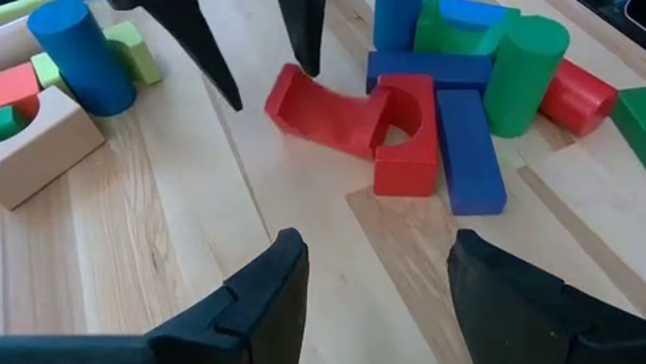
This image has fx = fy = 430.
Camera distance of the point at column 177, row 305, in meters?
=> 0.194 m.
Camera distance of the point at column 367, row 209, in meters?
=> 0.216 m.
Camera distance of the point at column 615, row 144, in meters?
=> 0.231 m.
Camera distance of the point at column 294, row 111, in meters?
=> 0.229 m.
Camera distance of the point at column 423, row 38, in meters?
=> 0.263 m.
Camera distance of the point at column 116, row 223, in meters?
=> 0.220 m.
